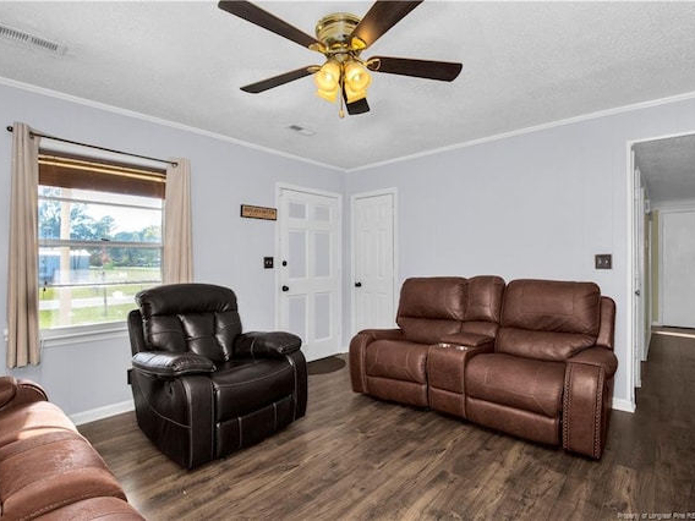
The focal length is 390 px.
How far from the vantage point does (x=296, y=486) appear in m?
2.12

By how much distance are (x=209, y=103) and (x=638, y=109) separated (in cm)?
342

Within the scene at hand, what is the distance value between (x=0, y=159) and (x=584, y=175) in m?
4.45

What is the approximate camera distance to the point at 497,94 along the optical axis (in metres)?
2.88

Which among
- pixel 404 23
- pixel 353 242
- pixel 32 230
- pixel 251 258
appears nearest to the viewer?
pixel 404 23

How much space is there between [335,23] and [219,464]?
8.21 ft

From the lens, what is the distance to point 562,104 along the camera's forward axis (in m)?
3.05

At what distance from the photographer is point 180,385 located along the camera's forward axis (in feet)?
7.32

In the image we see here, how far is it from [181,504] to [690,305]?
8163mm

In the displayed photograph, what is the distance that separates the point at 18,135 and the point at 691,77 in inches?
181

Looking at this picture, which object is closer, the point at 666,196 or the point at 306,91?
the point at 306,91

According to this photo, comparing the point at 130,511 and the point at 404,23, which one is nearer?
the point at 130,511

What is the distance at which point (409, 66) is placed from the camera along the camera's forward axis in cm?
189

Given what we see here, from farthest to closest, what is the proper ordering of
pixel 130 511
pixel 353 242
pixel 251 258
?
pixel 353 242
pixel 251 258
pixel 130 511

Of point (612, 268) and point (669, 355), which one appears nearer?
point (612, 268)

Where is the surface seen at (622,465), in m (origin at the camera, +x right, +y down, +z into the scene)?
(1.62, 1.21, 2.23)

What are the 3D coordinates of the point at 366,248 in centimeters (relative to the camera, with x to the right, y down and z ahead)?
(25, -15, 503)

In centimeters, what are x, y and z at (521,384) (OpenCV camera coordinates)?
(114, 81, 250)

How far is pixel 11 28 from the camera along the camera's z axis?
213 centimetres

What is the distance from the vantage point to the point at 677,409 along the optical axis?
305cm

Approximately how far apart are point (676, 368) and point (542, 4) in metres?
4.34

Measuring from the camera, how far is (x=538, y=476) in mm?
2160

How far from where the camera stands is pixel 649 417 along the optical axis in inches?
114
